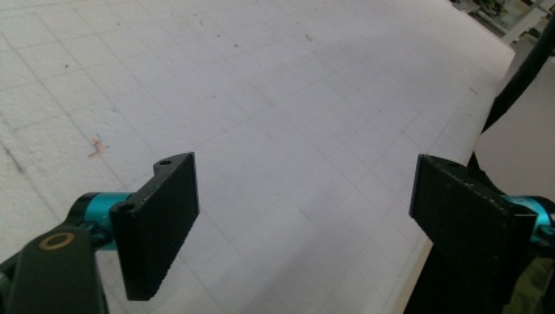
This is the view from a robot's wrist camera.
<question>Check if pixel (470, 215) is closer to camera than pixel (280, 28). True or false?</question>
<answer>true</answer>
<question>What is the depth value of pixel (467, 230)?</question>
<answer>around 6.8 cm</answer>
<question>What is the distance between the camera and pixel (367, 132)?</question>
<answer>around 20.1 cm</answer>
<question>Find the real distance, not the image one, between pixel (367, 132) and pixel (470, 215).</question>
<answer>around 13.8 cm</answer>
<question>Pixel (271, 177) from pixel (291, 283), distance?</question>
<answer>around 5.3 cm</answer>
<question>What's the distance between pixel (467, 230) and pixel (280, 28)?</question>
<answer>around 21.7 cm</answer>
